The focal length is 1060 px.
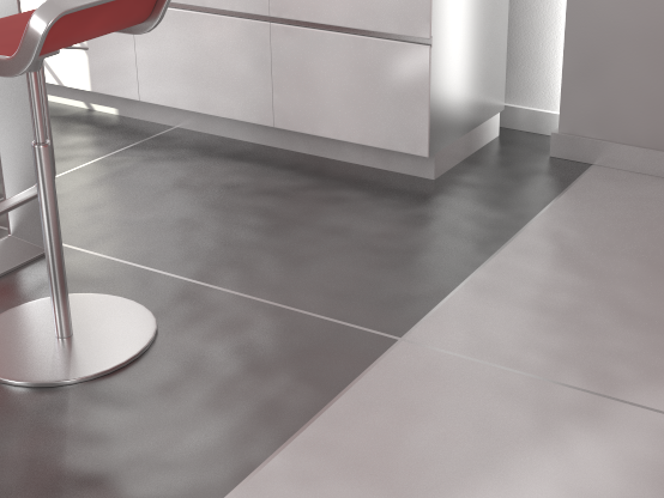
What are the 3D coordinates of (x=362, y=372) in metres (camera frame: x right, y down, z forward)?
(0.07, 0.28, 2.41)

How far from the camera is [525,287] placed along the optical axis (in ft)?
9.06

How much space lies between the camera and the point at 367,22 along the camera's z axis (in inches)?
131

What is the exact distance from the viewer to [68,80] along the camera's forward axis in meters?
4.15

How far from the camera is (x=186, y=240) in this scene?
3.08 meters

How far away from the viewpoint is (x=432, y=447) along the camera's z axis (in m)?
2.15

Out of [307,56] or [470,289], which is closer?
[470,289]

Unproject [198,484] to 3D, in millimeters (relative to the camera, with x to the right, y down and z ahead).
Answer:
(-248, 441, 2074)

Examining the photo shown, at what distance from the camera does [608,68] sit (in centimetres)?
344

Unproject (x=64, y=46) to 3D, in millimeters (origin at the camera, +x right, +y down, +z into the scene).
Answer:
(-528, -404, 2147)

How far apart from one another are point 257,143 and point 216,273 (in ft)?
3.42

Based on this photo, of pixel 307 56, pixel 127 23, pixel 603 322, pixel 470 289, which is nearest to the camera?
pixel 127 23

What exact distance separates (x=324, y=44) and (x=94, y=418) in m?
1.61

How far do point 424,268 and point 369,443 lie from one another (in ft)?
2.64

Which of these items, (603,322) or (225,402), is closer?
(225,402)

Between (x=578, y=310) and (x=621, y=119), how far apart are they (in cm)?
109

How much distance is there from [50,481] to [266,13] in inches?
75.0

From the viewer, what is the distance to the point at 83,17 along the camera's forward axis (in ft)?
6.96

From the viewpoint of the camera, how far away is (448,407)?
7.46ft

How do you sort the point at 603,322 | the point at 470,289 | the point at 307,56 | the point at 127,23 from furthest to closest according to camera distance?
the point at 307,56, the point at 470,289, the point at 603,322, the point at 127,23

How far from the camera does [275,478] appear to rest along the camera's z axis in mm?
2081

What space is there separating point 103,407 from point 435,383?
2.32ft

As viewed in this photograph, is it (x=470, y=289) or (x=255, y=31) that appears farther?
(x=255, y=31)
